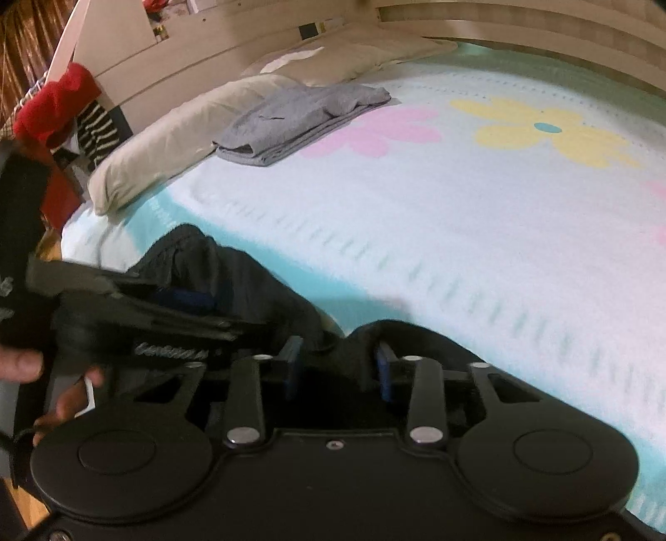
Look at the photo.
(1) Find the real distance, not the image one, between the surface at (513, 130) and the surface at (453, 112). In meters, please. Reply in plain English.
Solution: distance from the surface at (513, 130) to the surface at (453, 112) is roughly 0.116 meters
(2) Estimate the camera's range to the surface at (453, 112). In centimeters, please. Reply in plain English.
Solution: The surface at (453, 112) sits 44.7 centimeters from the camera.
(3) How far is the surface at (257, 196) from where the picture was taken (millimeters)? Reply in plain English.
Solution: The surface at (257, 196) sits 385 millimeters from the camera.
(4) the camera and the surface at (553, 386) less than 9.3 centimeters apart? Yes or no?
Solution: no
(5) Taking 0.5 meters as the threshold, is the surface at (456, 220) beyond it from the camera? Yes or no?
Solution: no
